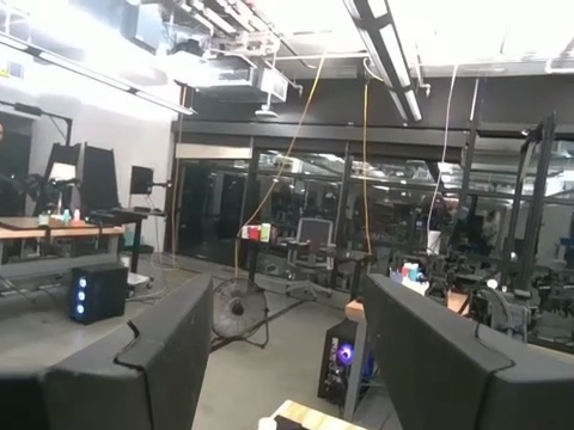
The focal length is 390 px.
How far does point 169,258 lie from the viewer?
18.234ft

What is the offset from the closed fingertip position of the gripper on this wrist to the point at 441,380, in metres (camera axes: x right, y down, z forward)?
(0.026, 0.011, -0.037)

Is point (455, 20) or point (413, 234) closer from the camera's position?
point (455, 20)

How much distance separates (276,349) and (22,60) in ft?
12.919

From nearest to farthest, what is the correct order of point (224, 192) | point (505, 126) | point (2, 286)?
point (2, 286) < point (505, 126) < point (224, 192)

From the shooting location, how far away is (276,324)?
408.2cm

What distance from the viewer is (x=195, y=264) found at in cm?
546.4

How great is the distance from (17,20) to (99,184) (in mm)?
1758

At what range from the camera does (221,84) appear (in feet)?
15.396

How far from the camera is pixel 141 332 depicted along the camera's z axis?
0.221 ft

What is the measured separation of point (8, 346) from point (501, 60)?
16.737 feet

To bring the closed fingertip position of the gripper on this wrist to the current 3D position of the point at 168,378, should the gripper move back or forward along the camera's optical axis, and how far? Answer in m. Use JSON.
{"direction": "back", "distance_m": 0.046}

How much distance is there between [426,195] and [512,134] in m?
1.096

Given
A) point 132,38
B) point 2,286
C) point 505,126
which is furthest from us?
point 505,126

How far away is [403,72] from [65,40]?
10.961ft

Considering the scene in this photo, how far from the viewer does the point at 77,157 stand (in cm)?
353.4

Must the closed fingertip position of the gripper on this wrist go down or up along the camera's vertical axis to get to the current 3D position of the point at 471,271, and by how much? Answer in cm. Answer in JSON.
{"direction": "down", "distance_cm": 41.2}

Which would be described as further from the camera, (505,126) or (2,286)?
(505,126)

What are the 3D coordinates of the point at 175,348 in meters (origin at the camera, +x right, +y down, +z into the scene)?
(-0.020, 0.023, 0.067)

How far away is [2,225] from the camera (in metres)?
2.930

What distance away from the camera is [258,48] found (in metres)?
3.971

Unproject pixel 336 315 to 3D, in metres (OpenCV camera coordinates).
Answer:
(0.587, 1.218, 4.706)

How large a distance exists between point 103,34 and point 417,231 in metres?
3.930

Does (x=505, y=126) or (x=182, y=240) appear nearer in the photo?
(x=505, y=126)

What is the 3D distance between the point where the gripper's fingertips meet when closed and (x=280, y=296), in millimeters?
5045

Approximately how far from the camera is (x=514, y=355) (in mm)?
66

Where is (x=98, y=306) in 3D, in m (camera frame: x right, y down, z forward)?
(-1.715, 0.831, 3.394)
